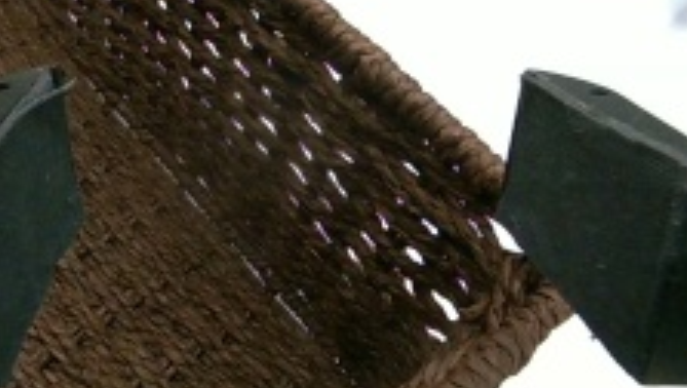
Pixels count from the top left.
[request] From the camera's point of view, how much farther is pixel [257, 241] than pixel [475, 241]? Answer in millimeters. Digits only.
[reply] 86
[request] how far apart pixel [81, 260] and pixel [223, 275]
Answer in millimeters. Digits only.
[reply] 49
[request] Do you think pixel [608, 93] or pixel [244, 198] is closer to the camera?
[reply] pixel [608, 93]
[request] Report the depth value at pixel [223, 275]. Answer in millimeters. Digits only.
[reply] 232
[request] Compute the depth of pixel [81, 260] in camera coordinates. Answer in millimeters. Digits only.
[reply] 223
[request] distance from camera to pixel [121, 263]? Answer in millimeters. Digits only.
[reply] 225
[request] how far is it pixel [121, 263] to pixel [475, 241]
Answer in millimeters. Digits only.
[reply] 135
